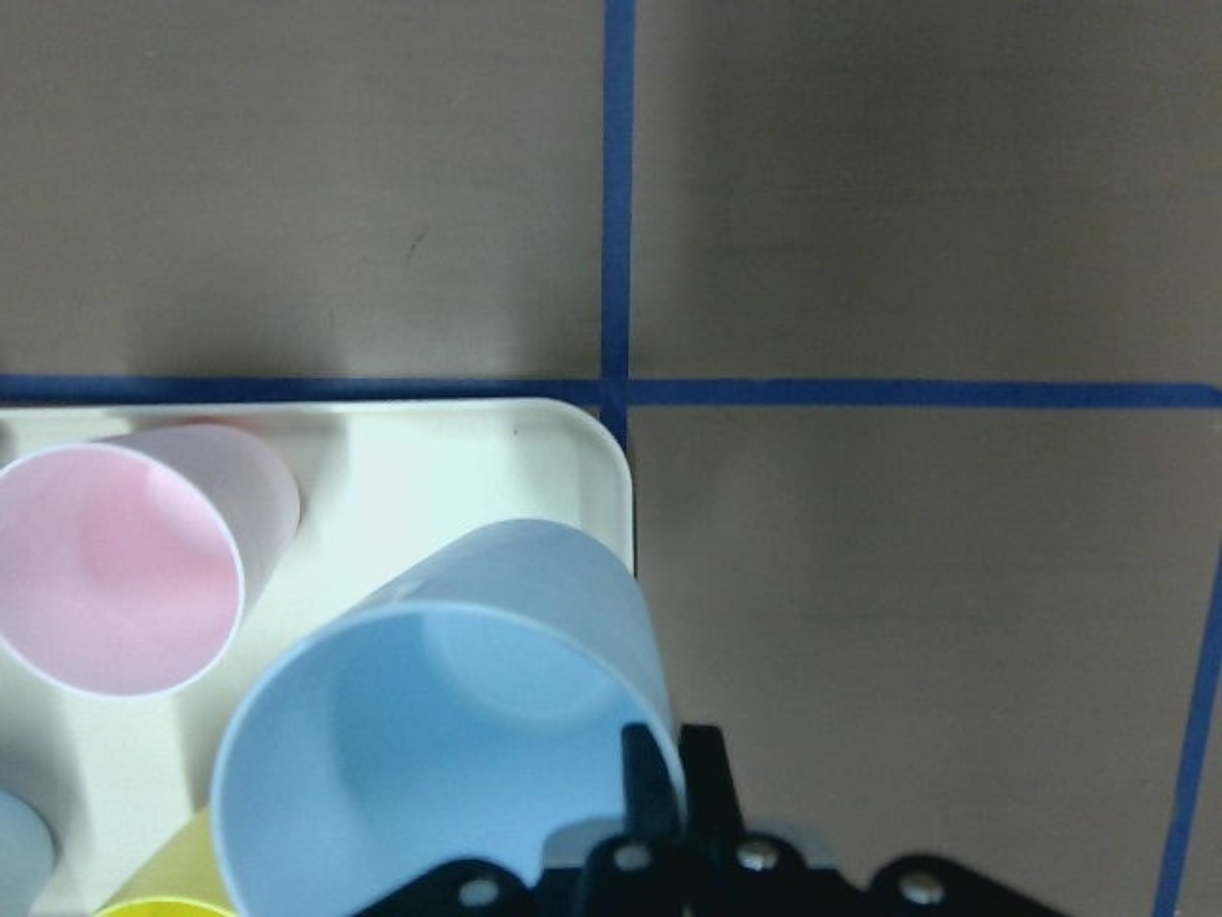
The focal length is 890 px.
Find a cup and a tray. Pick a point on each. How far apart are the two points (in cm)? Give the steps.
Cup: at (440, 726), depth ≈ 20.2 cm
Tray: at (396, 476), depth ≈ 32.5 cm
Gap in the image plane ≈ 6.8 cm
Depth gap = 32.5 - 20.2 = 12.3 cm
Straight-line distance = √(gap in the image plane² + depth gap²) = √(6.8² + 12.3²) = 14.1 cm
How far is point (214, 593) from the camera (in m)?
0.309
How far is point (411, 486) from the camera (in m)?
0.326
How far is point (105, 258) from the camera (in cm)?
30.6
